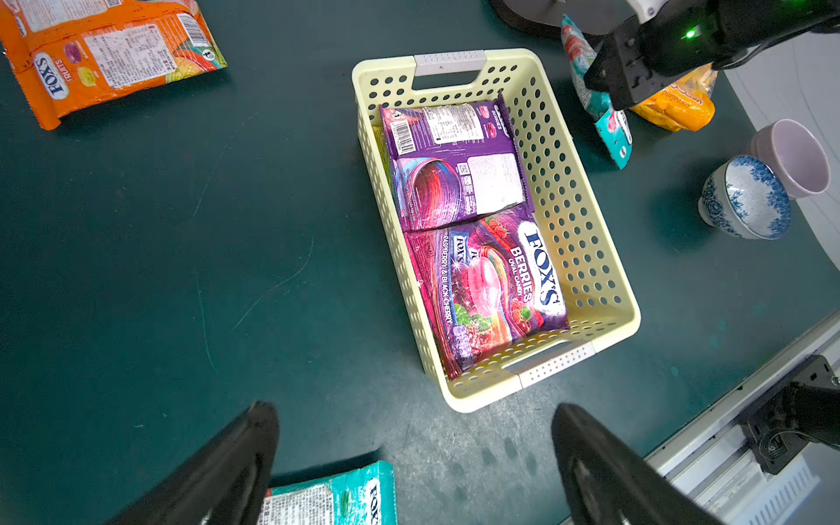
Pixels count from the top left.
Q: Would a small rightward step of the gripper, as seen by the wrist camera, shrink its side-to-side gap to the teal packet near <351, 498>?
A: No
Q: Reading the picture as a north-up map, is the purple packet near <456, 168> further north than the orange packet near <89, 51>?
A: No
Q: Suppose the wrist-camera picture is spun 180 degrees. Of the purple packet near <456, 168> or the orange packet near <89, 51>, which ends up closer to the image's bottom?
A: The orange packet
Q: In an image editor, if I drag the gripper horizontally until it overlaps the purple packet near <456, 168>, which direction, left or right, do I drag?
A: Right
